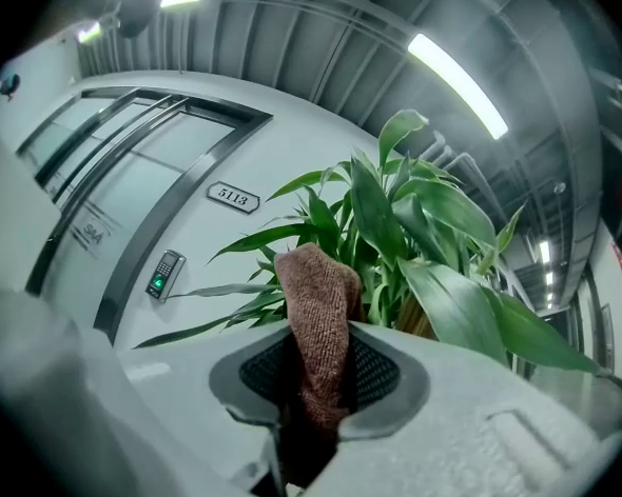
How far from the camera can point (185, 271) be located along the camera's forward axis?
524mm

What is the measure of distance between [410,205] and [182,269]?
71.2 cm

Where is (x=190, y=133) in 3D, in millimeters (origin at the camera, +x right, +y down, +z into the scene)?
(-843, -771, 804)

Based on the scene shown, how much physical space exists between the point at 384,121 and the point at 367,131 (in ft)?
0.708

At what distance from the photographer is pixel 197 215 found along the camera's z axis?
0.613m

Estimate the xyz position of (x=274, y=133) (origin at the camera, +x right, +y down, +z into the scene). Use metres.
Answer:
(-0.267, -0.802, 0.956)

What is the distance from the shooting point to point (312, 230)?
0.259m

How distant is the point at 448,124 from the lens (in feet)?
3.349

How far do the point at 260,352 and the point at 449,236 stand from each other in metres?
0.181

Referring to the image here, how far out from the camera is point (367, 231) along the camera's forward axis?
0.179 m

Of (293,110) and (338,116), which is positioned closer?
(293,110)

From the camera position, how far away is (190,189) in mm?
623

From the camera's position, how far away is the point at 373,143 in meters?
1.363

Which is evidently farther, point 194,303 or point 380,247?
point 194,303

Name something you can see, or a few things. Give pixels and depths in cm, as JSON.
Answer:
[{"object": "brown knitted cloth", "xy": [319, 287], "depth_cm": 8.9}]

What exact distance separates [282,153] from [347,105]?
3.776ft

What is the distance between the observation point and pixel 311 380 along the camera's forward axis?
0.070 meters
